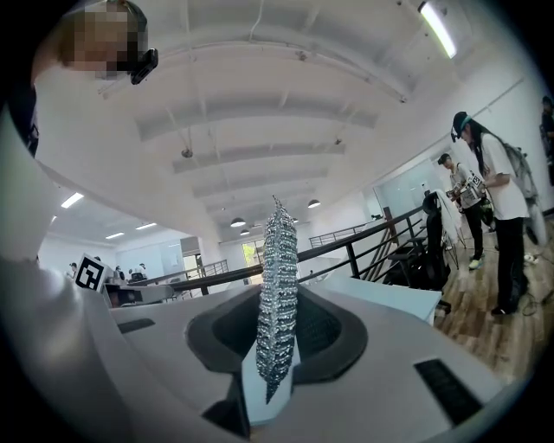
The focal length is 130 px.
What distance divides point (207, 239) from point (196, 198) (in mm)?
2242

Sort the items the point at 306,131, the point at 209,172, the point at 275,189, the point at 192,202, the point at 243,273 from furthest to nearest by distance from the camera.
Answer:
the point at 275,189 → the point at 192,202 → the point at 209,172 → the point at 306,131 → the point at 243,273

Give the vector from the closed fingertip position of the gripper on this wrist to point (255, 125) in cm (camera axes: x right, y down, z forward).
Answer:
(-51.9, -223.3, 252.1)

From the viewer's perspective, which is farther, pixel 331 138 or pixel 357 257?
pixel 331 138

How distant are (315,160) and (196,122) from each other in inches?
153.57

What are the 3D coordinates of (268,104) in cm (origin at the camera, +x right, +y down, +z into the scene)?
(-19.5, -231.7, 211.1)

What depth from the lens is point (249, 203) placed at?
238.01 inches

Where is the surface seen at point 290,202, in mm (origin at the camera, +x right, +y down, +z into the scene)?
(654, -975, 7099)

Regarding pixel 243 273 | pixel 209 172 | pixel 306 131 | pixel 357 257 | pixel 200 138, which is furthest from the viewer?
pixel 209 172

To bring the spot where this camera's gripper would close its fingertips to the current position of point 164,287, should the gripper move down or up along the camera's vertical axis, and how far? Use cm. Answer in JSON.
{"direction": "down", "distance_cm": 7.4}

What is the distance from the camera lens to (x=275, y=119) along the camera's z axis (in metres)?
2.587

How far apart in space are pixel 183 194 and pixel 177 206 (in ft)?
1.554

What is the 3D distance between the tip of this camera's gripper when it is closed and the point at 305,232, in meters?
8.670

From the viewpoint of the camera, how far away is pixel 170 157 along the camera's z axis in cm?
257.5

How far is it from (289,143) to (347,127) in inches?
70.57

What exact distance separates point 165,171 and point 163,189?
60.9 centimetres

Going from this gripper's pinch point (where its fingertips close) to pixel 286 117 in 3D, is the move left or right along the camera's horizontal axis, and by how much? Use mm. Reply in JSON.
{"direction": "right", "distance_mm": 171}

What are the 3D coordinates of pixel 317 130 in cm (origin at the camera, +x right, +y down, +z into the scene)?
(107.3, -248.6, 313.3)

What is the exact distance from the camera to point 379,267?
2.847 meters

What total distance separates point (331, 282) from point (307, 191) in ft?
19.934

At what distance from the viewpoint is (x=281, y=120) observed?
2641 mm

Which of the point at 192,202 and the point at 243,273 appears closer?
the point at 243,273

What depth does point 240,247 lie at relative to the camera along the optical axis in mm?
7751

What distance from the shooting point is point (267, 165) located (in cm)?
415.8

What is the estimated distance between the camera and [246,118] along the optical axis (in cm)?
230.4

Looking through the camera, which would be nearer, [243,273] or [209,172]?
[243,273]

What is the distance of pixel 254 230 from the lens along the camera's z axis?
7.990 metres
